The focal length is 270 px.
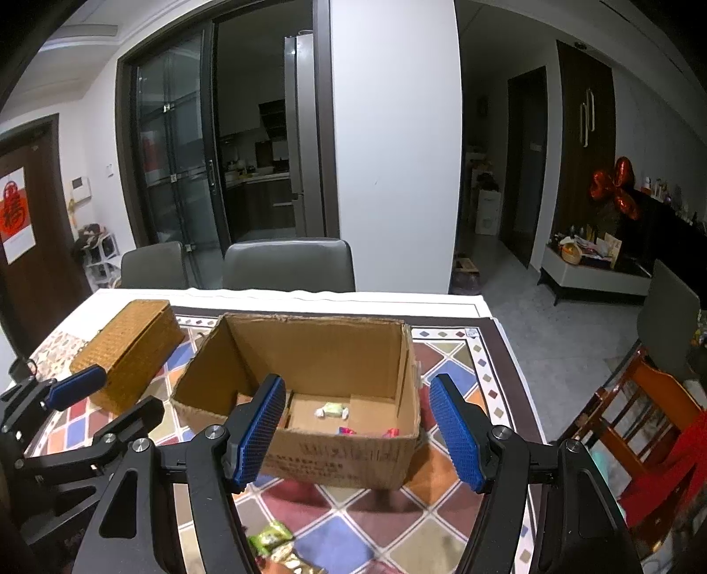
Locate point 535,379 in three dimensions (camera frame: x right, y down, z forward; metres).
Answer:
(0.990, 0.418, 1.239)

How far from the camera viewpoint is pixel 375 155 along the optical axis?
1.11m

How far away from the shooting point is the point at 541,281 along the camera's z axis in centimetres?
204.4

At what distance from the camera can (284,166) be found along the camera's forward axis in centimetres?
316.3

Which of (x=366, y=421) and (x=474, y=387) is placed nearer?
(x=366, y=421)

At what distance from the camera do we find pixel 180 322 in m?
0.56

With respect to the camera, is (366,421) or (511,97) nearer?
(366,421)

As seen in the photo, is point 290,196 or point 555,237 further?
point 290,196

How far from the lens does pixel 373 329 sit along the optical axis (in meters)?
0.30

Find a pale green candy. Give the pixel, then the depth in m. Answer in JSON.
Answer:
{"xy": [332, 411], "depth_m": 0.353}

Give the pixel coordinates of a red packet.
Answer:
(347, 431)

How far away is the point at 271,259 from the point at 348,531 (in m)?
0.63

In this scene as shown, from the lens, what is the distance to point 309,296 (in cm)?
64.0

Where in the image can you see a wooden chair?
[636,424]

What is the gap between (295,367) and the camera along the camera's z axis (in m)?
0.35

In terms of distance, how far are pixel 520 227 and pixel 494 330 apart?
2.66m

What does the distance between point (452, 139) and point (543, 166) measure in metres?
1.55

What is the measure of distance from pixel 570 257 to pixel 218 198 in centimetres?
242.3

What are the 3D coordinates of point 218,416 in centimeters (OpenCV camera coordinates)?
(-11.7, 9.5, 19.5)

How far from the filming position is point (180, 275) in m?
0.79
